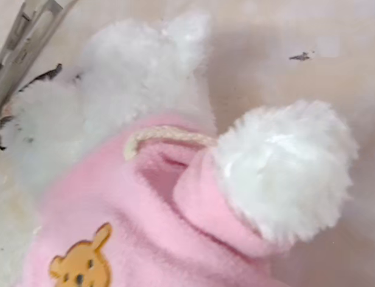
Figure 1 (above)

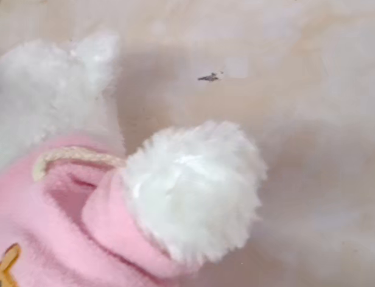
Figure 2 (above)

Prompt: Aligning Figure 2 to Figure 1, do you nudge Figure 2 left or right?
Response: Right

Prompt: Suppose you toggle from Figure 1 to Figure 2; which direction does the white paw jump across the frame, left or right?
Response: Left

